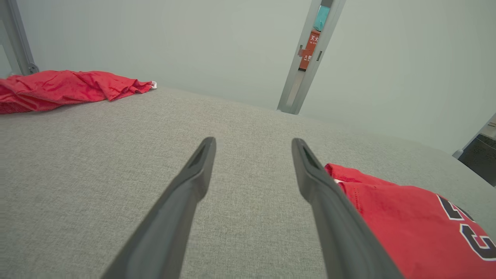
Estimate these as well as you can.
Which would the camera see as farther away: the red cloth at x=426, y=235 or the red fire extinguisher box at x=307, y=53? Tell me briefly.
I'd go with the red fire extinguisher box.
